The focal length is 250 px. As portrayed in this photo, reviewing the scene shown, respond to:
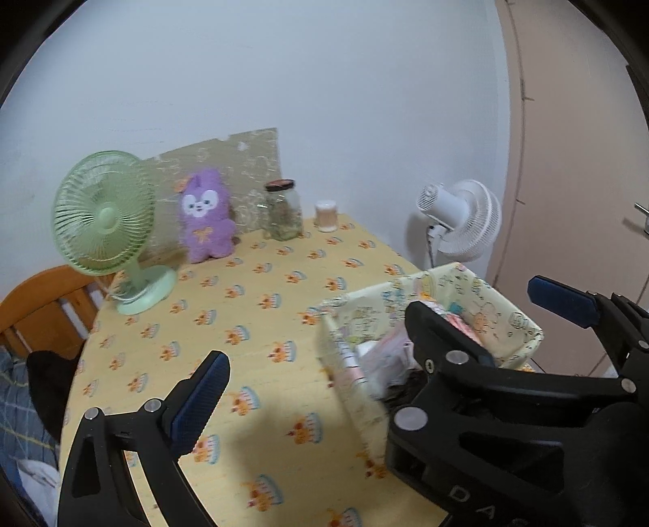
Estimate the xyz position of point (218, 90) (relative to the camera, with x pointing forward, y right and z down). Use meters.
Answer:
(0.433, -0.269, -0.473)

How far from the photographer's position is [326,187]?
68.8 centimetres

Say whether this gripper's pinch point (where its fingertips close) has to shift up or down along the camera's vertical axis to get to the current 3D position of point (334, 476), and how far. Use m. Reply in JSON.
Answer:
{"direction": "down", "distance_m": 0.149}

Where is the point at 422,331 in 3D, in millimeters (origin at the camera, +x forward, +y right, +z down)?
(91, 37, 19)

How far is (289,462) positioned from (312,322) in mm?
206

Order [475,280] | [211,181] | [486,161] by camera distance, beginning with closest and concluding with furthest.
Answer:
[475,280] → [211,181] → [486,161]

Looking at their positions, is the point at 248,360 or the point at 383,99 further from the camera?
the point at 383,99

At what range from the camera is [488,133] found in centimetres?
77.8

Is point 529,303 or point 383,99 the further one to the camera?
point 529,303

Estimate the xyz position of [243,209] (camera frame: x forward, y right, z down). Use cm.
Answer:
(63.1, -22.7, -19.9)

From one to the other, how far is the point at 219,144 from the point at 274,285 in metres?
0.399

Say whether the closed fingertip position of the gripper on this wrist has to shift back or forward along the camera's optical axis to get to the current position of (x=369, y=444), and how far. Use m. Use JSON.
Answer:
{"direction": "forward", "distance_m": 0.039}

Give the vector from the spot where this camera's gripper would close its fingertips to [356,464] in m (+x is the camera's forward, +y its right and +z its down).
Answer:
(0.064, 0.028, 0.140)

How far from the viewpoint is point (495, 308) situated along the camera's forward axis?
0.239m

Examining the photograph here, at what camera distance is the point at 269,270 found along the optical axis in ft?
1.624

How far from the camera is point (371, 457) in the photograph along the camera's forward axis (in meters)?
0.181

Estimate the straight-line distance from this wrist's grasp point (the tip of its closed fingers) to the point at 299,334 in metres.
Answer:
0.223

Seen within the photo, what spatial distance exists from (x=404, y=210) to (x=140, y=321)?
84.6cm

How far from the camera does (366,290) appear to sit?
0.844 feet

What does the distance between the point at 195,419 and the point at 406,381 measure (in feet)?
0.583

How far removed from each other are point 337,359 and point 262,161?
1.852 feet

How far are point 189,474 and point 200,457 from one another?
0.027 meters

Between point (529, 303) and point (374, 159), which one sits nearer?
point (374, 159)

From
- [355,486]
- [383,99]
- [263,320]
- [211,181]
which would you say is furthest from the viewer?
[383,99]

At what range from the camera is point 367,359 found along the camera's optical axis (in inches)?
8.91

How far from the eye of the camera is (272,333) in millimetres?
352

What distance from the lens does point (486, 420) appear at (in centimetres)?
4.5
